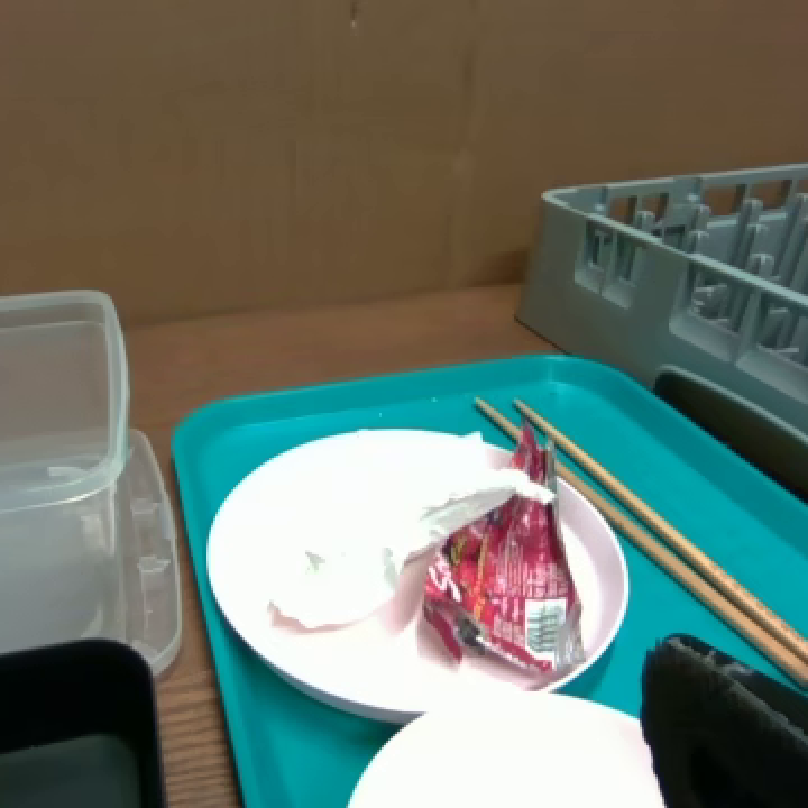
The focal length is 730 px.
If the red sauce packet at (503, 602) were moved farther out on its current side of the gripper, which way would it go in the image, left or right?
Right.

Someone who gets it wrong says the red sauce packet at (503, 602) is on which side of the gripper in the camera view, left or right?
Left.

